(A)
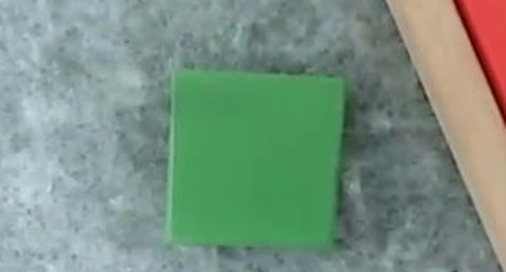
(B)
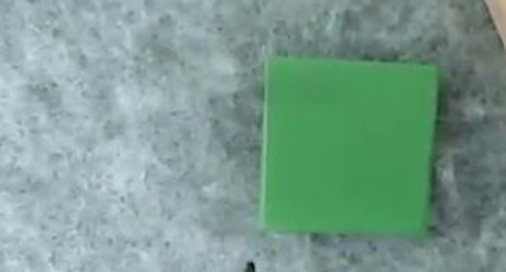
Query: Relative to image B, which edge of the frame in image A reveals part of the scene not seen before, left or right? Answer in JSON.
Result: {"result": "right"}
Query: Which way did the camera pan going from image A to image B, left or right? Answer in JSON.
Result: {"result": "left"}
